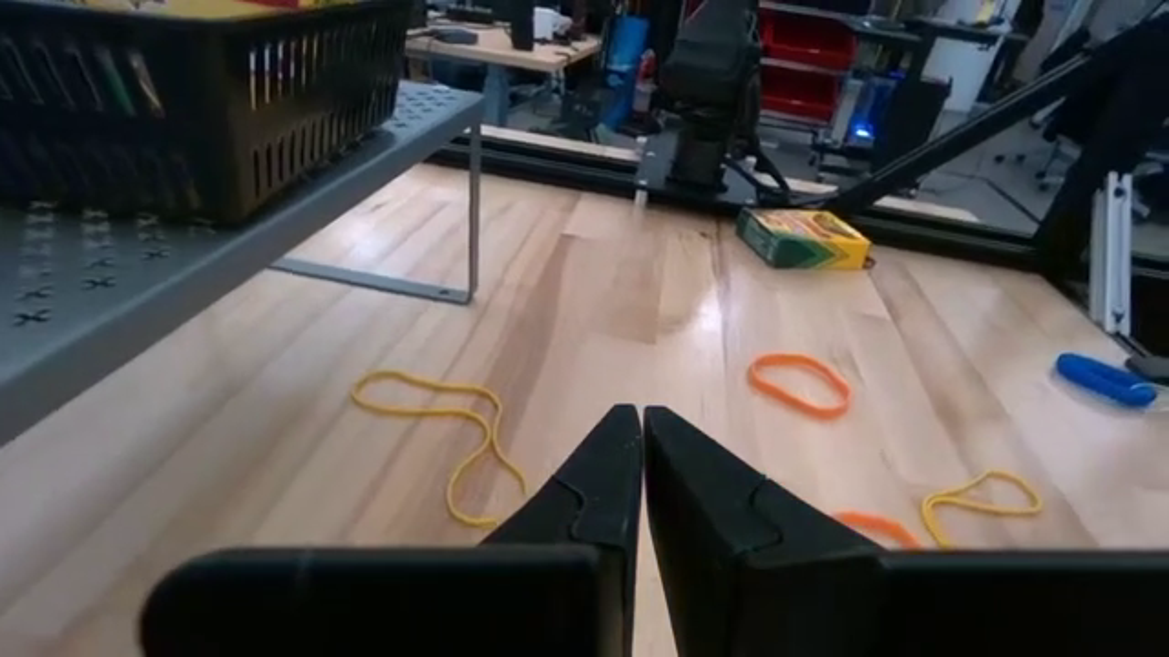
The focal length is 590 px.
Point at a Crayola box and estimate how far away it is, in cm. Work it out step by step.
Pixel: (800, 238)
Opposite edges: (740, 237), (868, 241)
Apparent size = sqrt((868 - 740)**2 + (241 - 237)**2) = 128 px
Actual size ~ 11.3 cm
Distance from the camera = focal length * actual size / apparent size = 590 * 11.3 / 128 = 52.1 cm
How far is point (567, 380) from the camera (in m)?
0.349
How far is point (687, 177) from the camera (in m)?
0.604
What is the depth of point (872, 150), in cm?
343.8
